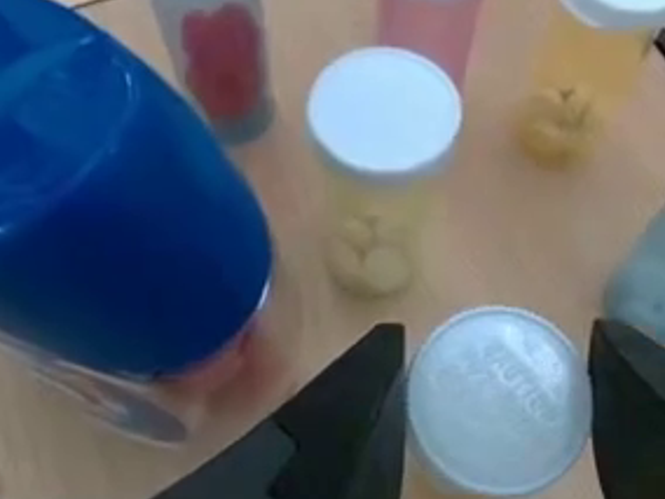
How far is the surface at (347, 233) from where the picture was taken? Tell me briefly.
I'd say 161mm.
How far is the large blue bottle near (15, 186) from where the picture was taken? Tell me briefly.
I'd say 92mm.
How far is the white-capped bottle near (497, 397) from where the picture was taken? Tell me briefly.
I'd say 107mm.
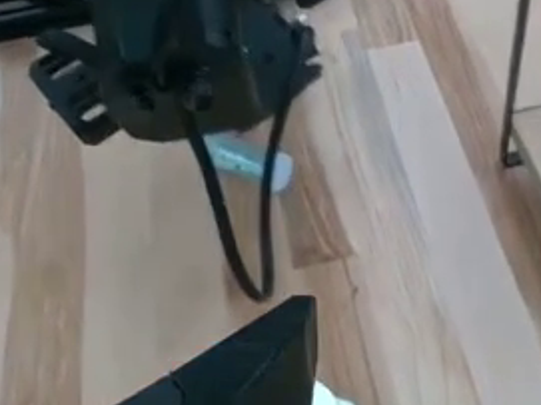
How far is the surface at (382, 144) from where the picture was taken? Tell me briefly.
I'd say 460mm.
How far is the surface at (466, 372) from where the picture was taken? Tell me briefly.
I'd say 351mm.
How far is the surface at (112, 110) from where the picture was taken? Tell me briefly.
I'd say 274mm.
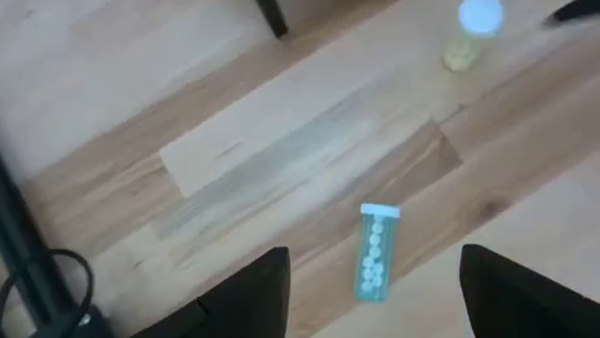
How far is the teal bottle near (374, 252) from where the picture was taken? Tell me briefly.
I'd say 275mm.
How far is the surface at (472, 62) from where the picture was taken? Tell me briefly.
I'd say 298mm.
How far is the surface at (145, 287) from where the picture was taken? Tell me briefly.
I'd say 307mm.
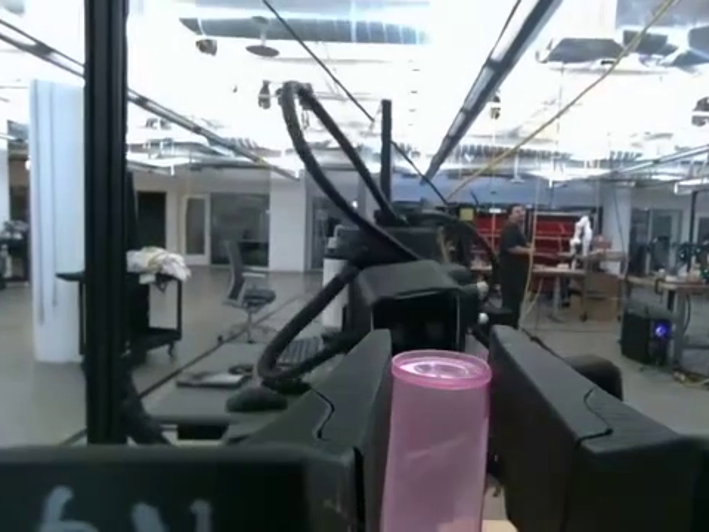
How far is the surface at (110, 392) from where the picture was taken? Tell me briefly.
I'd say 521mm.
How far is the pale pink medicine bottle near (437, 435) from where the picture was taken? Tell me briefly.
I'd say 95mm.
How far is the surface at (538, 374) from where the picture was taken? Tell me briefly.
I'd say 78mm.
